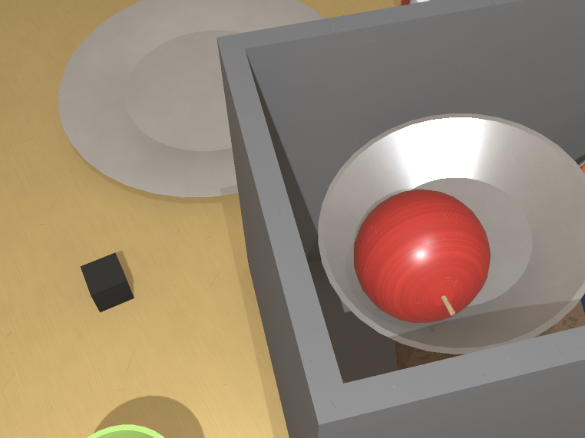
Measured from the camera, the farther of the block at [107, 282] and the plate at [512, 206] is the block.
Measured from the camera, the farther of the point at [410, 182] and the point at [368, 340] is the point at [368, 340].
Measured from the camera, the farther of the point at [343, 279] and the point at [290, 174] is the point at [290, 174].
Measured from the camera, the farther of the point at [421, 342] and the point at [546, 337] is the point at [421, 342].
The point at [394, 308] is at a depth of 31.1 cm.
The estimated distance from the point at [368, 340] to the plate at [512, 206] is 16.0 cm.
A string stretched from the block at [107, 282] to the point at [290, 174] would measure 16.0 cm.
